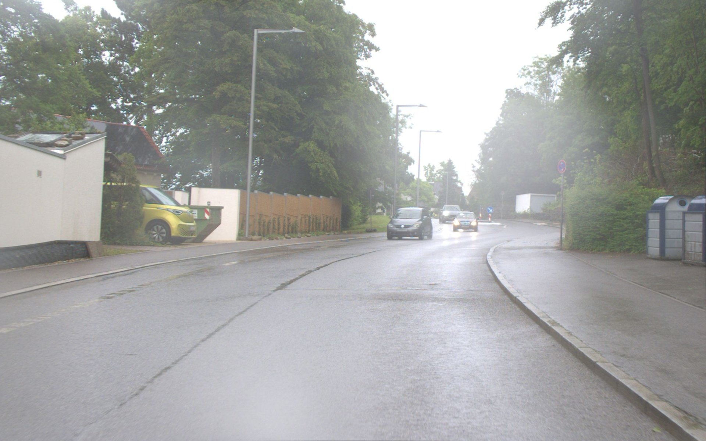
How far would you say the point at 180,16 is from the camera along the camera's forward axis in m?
60.6

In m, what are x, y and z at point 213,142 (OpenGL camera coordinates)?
(-7.54, 4.04, -69.15)

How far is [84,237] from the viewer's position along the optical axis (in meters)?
27.9

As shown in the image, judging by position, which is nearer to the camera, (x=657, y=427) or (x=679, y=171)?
(x=657, y=427)

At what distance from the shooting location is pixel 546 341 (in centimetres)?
1372

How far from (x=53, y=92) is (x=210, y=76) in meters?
17.7

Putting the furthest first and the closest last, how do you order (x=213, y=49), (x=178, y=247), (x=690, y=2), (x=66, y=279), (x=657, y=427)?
1. (x=213, y=49)
2. (x=690, y=2)
3. (x=178, y=247)
4. (x=66, y=279)
5. (x=657, y=427)

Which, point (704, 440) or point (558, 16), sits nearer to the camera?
point (704, 440)

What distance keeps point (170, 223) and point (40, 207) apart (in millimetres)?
14159

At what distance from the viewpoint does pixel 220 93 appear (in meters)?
62.7

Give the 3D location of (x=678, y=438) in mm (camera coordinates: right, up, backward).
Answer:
(2158, -1452, -8280)

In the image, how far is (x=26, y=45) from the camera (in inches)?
1809

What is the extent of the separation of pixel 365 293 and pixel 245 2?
43.5m

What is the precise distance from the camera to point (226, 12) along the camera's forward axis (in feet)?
206

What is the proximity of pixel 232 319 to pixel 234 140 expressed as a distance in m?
52.6

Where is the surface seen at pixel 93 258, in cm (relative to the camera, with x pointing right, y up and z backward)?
(-561, -93, -2754)

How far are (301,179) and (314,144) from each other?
5227 millimetres

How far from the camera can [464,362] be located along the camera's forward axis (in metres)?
11.9

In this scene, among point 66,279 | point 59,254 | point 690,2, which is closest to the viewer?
point 66,279

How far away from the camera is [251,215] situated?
4912 centimetres

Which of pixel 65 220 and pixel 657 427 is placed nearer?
pixel 657 427

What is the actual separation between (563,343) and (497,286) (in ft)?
28.8

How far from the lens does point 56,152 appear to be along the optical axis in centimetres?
2574
